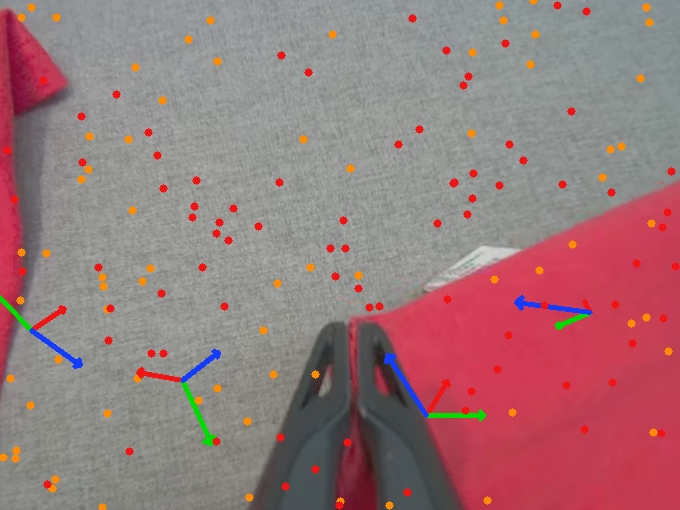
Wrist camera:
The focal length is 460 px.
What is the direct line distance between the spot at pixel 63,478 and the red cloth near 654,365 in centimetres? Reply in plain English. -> I'd say 17.8 centimeters.
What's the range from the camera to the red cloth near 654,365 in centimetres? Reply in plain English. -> Maybe 12.8 centimeters.
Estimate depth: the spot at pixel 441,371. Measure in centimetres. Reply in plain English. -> 12.0 centimeters or so.
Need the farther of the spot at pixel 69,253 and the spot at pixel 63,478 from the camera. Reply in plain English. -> I think the spot at pixel 69,253.
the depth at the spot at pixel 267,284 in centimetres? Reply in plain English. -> I'd estimate 14.9 centimeters.
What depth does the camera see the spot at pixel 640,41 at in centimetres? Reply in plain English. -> Somewhere near 18.4 centimeters.
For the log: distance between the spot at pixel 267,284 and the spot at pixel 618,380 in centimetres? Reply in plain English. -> Best guess: 11.1 centimeters.
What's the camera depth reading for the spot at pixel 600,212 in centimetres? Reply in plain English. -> That's 15.4 centimeters.
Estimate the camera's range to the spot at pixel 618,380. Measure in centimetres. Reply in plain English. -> It's 12.7 centimeters away.
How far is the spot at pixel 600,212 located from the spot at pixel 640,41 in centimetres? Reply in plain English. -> I get 8.4 centimeters.
